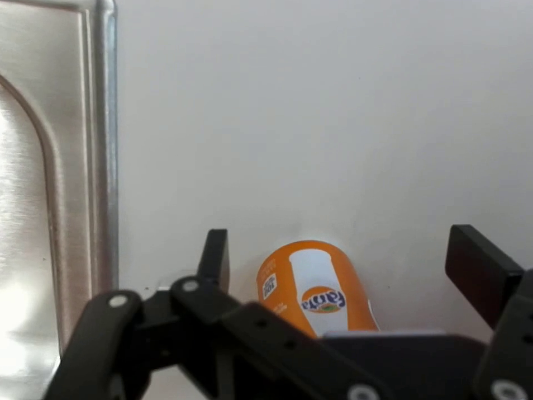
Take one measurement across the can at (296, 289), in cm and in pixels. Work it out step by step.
True span ≈ 5.1 cm
Edges: (258, 294), (360, 283)
Apparent span = √((360 - 258)² + (294 - 283)²) = 103 px
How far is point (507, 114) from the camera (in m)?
0.203
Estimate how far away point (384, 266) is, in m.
0.236
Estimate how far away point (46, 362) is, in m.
0.260
